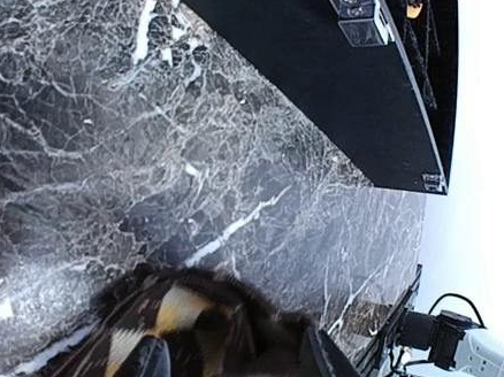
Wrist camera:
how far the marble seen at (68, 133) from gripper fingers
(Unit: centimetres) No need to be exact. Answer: Around 8 centimetres, I'd say.
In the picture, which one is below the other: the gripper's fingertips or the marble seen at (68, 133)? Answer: The gripper's fingertips appear below the marble seen at (68, 133) in the picture.
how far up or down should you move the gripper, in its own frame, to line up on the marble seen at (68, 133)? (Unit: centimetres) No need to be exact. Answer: Move 4 centimetres up.
